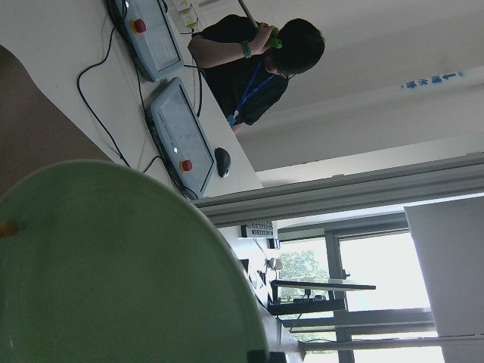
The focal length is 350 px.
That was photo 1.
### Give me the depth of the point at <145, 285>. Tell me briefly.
It's about 21.0 centimetres away.

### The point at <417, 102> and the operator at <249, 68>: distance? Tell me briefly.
Close to 144.6 centimetres.

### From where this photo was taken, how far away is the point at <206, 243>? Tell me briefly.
It's about 19.3 centimetres away.

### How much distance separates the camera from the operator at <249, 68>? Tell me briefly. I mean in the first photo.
Close to 153.6 centimetres.

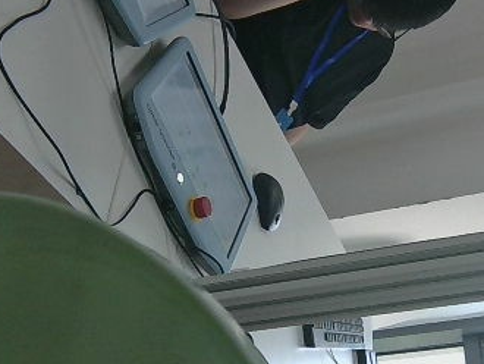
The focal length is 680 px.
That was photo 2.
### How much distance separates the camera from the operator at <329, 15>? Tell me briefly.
I'd say 156.6 centimetres.

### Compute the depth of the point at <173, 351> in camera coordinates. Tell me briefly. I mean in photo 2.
Roughly 19.7 centimetres from the viewpoint.

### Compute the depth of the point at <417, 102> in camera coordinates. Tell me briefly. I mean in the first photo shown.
It's roughly 239.4 centimetres from the lens.

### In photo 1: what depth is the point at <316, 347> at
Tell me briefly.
151.8 centimetres from the camera.

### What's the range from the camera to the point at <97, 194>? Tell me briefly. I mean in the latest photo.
78.0 centimetres, roughly.

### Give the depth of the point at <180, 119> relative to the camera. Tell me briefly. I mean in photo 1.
Its depth is about 96.3 centimetres.

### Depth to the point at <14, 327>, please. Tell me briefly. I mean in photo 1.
The point at <14, 327> sits about 21.6 centimetres away.

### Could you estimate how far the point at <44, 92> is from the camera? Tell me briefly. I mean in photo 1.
I'd estimate 56.5 centimetres.

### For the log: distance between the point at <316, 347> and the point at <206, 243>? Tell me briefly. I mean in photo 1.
approx 152.5 centimetres

